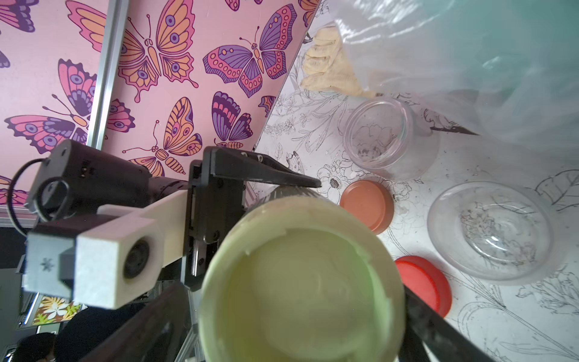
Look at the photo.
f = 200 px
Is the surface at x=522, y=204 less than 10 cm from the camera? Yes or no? No.
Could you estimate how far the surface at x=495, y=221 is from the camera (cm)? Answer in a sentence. From where the picture was taken, the surface at x=495, y=221 is about 22.1 cm away.
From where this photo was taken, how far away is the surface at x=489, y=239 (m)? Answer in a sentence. The surface at x=489, y=239 lies at roughly 0.221 m from the camera.
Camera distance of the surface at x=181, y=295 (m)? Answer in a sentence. The camera sees the surface at x=181, y=295 at a depth of 0.094 m.
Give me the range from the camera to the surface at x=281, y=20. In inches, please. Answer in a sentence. The camera sees the surface at x=281, y=20 at a depth of 22.9 in.
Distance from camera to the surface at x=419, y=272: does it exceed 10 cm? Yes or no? Yes.
